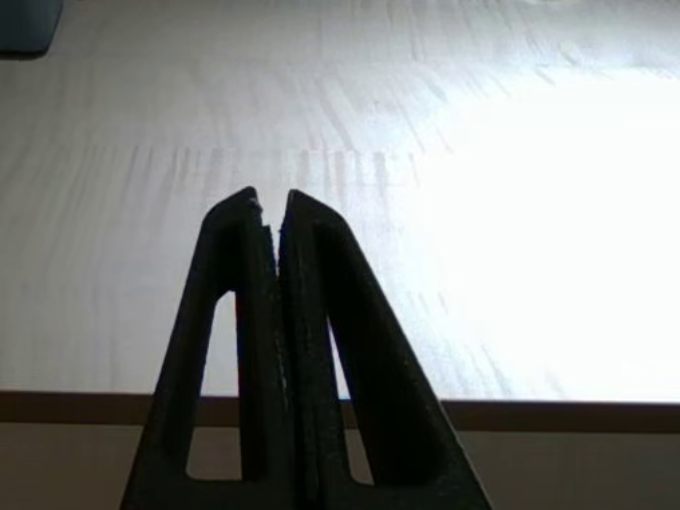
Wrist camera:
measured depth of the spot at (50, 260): 0.43 metres
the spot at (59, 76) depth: 0.58 metres
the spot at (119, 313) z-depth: 0.40 metres
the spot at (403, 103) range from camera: 0.60 metres
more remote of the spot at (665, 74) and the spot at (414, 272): The spot at (665, 74)
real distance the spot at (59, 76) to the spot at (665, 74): 0.44 metres
